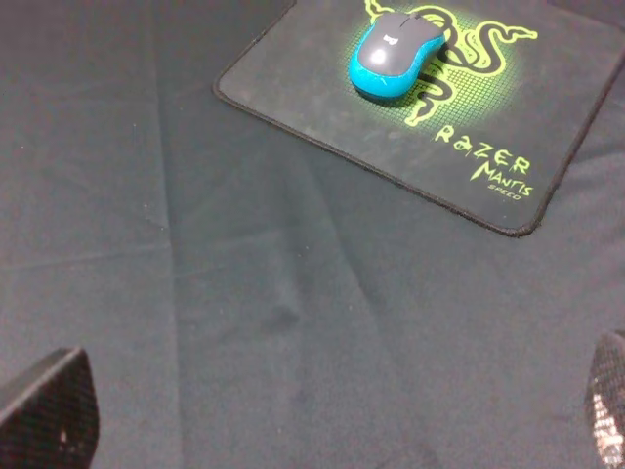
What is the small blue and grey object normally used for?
Moving a computer's pointer
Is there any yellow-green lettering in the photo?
Yes
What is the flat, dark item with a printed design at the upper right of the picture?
A mouse pad
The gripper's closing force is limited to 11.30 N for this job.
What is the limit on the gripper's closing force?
11.30 N
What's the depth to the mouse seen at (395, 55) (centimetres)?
44.4 centimetres.
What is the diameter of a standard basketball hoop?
18 inches (about 46 cm)
